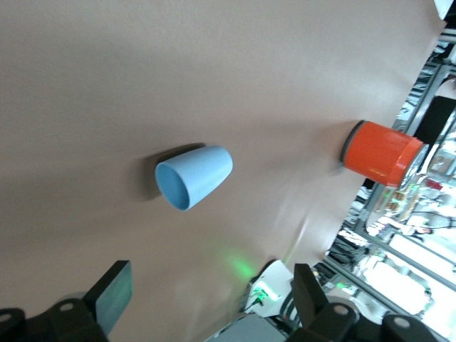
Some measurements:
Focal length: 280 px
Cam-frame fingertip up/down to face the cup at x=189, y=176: up
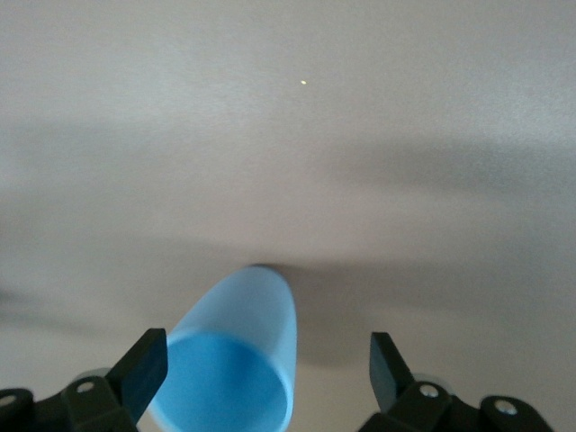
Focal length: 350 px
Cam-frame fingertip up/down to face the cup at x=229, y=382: down
